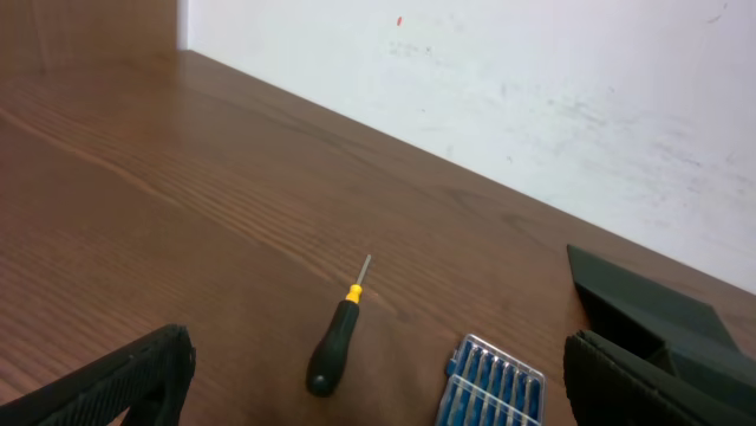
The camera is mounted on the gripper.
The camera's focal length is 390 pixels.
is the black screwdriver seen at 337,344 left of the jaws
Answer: Yes.
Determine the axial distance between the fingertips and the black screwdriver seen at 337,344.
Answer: Approximately 5.1 inches.
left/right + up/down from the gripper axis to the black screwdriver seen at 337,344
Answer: Left 1.2 inches, down 5.0 inches.
